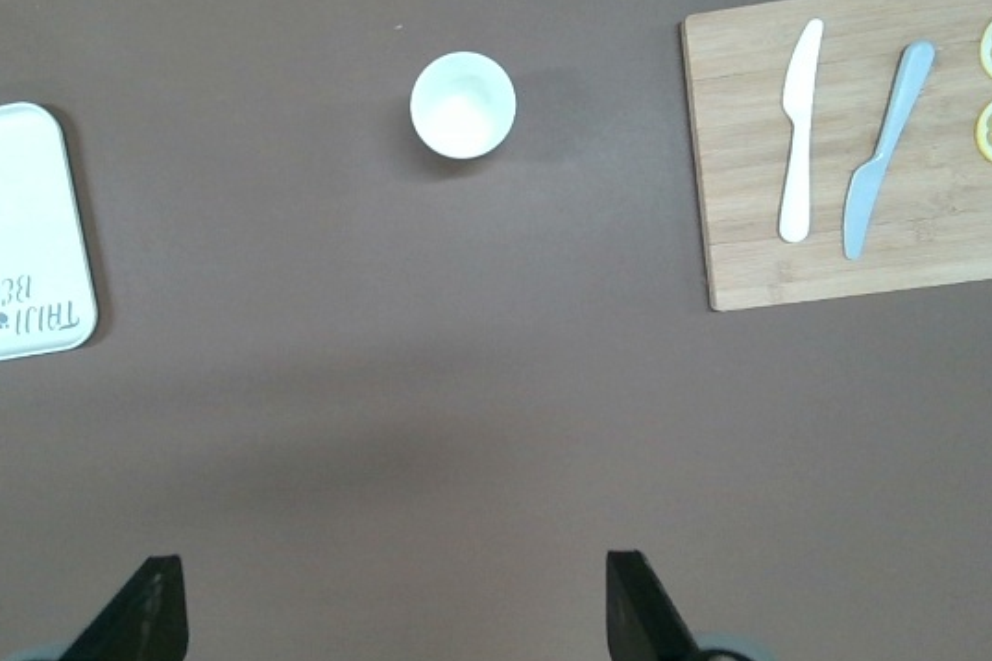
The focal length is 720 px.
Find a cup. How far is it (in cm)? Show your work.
Position in the image: (464, 95)
Endpoints: (411, 105), (516, 105)
Apparent span = 516 - 411 = 105 px
True span: about 7.8 cm
Distance = focal length * true span / apparent span = 720 * 7.8 / 105 = 53.5 cm
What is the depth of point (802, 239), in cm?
57.0
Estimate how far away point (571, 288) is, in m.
0.603
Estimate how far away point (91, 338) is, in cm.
64.1
